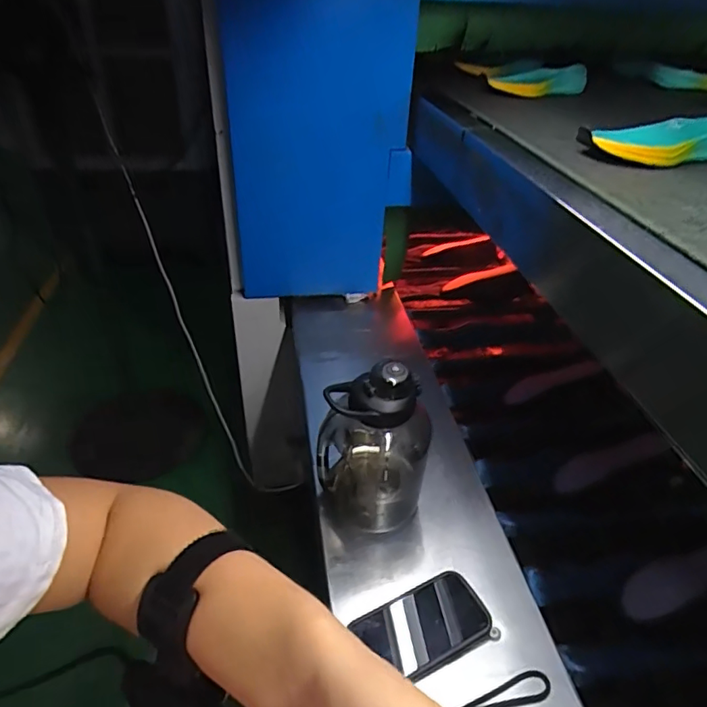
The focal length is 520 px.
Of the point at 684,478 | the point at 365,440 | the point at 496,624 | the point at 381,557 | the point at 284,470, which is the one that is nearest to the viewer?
the point at 496,624

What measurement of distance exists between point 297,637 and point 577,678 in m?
0.505

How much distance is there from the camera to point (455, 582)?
0.596 m

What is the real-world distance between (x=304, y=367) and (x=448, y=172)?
1.347ft

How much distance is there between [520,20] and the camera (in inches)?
35.88

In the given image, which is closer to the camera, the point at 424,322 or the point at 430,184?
the point at 430,184

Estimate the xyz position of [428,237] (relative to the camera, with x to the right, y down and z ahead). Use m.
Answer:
(0.211, -0.325, 1.444)

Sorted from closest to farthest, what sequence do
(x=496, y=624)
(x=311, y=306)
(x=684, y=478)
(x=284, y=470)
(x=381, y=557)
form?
1. (x=496, y=624)
2. (x=381, y=557)
3. (x=684, y=478)
4. (x=311, y=306)
5. (x=284, y=470)

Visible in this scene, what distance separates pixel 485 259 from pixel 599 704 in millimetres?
1070

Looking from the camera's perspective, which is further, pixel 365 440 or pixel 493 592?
pixel 365 440

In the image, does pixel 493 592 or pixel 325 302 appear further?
pixel 325 302

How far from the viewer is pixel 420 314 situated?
1.308 m

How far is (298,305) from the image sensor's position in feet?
3.627

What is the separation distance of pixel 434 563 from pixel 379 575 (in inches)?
2.76

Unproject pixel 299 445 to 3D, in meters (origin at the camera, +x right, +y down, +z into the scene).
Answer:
(-0.140, 0.239, 1.344)

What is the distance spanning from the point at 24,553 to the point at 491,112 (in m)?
0.992

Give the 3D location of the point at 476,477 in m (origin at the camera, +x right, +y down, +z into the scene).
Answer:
(0.183, 0.184, 0.765)

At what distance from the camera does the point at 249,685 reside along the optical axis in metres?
0.231

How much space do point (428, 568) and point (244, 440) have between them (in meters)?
0.946

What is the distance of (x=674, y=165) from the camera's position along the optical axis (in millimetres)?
607

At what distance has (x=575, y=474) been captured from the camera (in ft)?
2.650

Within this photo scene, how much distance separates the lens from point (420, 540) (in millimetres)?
662

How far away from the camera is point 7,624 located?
0.243 meters
